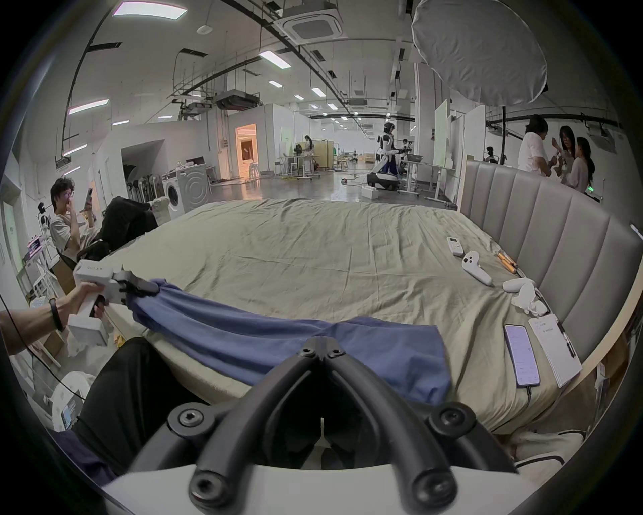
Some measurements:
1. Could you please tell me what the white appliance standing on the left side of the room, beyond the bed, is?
It is a front-loading washing machine.
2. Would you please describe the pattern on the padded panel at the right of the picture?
It is divided by seams into a row of padded vertical channels.
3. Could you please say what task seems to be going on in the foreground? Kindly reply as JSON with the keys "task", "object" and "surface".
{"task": "handling a piece of fabric with a hand-held gripper, perhaps to spread or fold it", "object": "blue cloth item", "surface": "bed"}
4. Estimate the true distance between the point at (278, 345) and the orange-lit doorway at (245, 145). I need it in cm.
848.3cm
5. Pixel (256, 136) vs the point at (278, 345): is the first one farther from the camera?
yes
